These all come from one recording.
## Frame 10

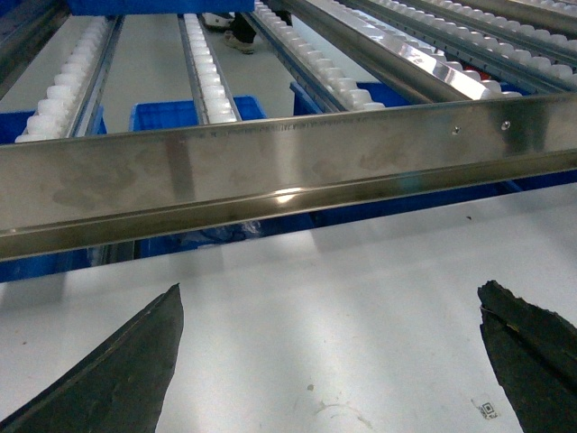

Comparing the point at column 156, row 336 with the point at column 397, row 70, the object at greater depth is the point at column 397, row 70.
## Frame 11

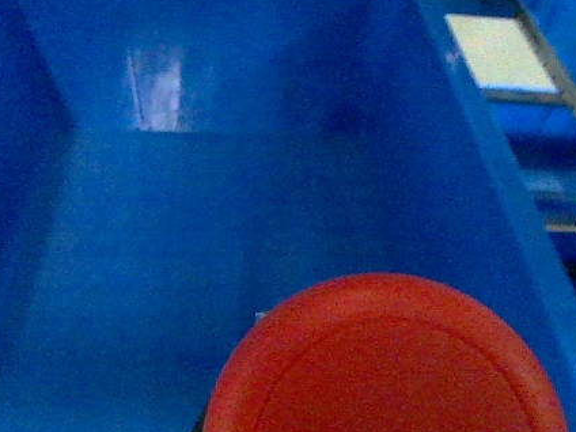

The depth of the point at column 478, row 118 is 34.6 cm.
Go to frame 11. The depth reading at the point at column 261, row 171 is 54.9 cm.
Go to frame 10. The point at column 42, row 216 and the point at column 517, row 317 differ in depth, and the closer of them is the point at column 517, row 317.
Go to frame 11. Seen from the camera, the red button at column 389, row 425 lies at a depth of 6.1 cm.
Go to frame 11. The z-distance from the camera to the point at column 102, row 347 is 41.3 cm.
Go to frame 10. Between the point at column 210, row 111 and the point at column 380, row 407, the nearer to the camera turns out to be the point at column 380, row 407.
